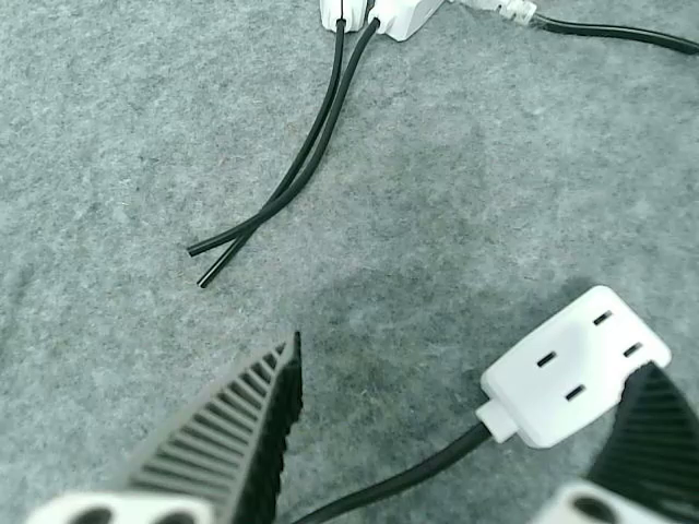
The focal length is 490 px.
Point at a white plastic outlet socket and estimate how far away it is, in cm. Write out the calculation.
Location: (561, 377)
Edges: (490, 431), (639, 319)
Apparent span = √((639 − 490)² + (431 − 319)²) = 186 px
Real span ≈ 5.7 cm
Depth = focal length × real span / apparent span = 490 × 5.7 / 186 = 15.0 cm
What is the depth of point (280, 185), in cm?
20.4
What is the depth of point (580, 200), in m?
0.189
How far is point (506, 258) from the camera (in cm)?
18.4
